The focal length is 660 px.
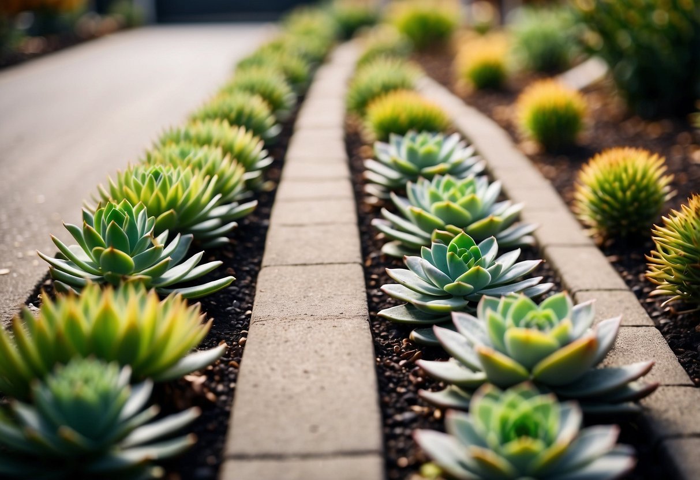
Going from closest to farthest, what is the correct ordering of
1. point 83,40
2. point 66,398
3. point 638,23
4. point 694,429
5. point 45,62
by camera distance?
point 66,398 → point 694,429 → point 638,23 → point 45,62 → point 83,40

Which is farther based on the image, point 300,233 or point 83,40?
point 83,40

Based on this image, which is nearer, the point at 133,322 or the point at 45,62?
the point at 133,322

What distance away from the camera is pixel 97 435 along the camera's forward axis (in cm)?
158

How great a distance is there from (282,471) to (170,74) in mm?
7625

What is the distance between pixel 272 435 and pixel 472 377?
0.60 m

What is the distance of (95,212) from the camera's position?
2535 millimetres

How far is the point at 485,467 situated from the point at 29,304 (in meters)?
1.98

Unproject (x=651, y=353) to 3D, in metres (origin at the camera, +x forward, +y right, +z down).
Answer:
(2.25, 1.03, 0.39)

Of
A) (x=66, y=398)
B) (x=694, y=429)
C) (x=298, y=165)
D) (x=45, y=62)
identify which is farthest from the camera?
(x=45, y=62)

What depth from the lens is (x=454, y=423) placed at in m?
1.61

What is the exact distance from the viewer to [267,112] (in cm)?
439

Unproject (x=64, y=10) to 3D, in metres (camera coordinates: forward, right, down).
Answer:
(12.52, -5.43, -4.38)

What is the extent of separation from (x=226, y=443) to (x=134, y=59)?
9.31 meters

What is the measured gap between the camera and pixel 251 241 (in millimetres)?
3232

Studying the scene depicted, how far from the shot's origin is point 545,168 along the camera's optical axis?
14.7 feet

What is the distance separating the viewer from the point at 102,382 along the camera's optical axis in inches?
62.7

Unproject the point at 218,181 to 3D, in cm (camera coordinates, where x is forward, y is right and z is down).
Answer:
(311, -62, -28)

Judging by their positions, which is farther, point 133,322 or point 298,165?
point 298,165

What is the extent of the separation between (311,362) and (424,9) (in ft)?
27.3

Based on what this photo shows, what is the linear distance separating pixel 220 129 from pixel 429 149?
3.76ft

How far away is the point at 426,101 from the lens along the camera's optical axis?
4.59 m

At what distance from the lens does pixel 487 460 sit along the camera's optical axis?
4.89 feet
